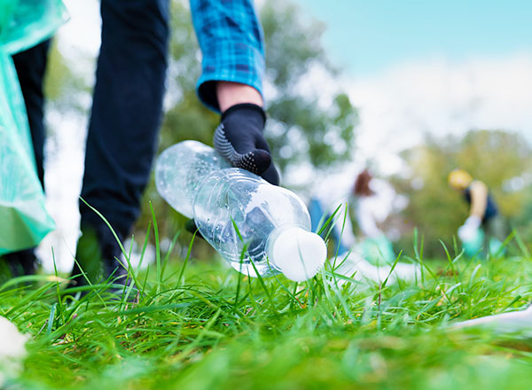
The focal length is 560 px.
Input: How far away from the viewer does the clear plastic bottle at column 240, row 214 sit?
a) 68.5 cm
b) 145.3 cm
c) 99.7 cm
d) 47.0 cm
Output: d) 47.0 cm
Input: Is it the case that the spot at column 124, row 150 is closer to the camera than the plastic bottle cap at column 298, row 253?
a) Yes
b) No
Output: b) No
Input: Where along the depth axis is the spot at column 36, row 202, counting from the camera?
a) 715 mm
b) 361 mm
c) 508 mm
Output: c) 508 mm
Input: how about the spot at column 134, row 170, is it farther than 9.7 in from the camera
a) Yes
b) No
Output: a) Yes
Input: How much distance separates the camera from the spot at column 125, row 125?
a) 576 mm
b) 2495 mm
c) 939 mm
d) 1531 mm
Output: a) 576 mm
